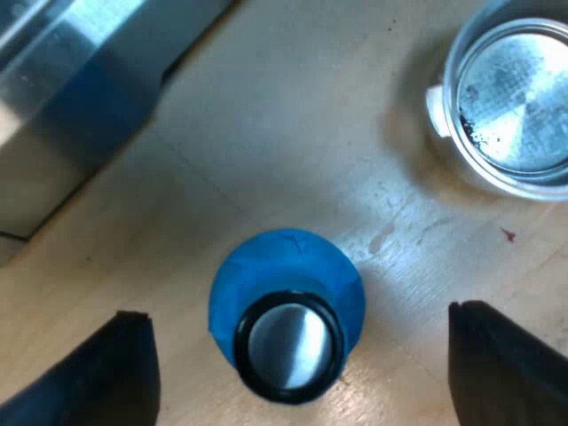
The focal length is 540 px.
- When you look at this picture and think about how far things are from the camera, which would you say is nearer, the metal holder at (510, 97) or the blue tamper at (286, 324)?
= blue tamper
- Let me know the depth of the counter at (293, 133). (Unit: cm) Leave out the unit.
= 18.4
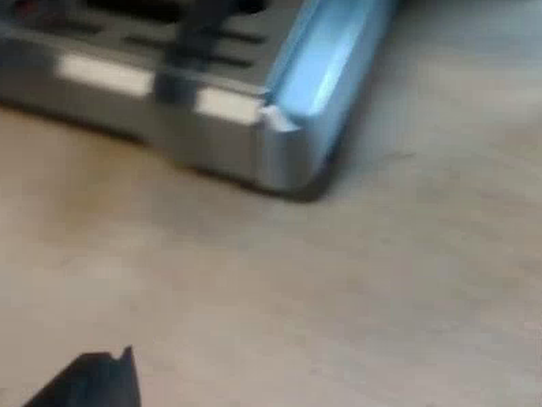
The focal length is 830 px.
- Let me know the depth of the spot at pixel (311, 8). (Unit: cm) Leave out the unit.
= 40.3
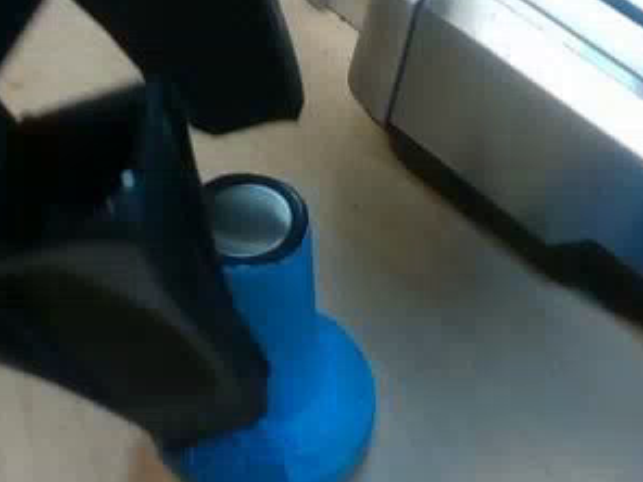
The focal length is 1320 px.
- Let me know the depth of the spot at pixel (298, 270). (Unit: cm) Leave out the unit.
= 24.6
